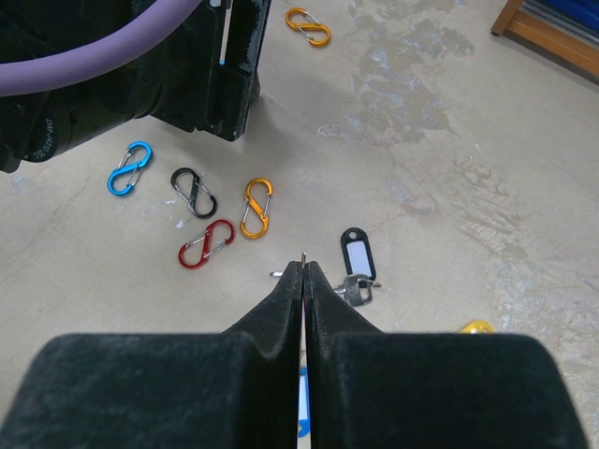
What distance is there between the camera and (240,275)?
0.961 feet

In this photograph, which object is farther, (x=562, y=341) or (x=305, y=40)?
(x=305, y=40)

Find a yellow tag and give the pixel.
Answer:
(474, 327)

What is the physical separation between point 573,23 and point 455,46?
0.371 ft

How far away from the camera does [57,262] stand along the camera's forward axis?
29.8cm

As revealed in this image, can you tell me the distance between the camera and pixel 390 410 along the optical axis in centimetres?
3.0

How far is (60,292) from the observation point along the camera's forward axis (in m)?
0.292

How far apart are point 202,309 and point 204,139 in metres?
0.146

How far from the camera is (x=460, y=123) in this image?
323 mm

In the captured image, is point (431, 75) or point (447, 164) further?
point (431, 75)

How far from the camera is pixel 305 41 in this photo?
0.347 meters

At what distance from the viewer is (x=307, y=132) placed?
12.72 inches

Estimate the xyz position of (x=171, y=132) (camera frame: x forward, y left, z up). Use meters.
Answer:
(0.326, 0.119, 0.086)

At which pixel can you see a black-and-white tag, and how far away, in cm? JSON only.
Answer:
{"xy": [356, 254], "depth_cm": 29.3}

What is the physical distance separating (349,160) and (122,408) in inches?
11.80

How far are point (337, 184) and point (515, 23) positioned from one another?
0.214m

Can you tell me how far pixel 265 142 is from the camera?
1.055ft

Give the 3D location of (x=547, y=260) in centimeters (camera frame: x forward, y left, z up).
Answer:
(29.1, -19.4, -2.5)

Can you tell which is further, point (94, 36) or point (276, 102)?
point (276, 102)
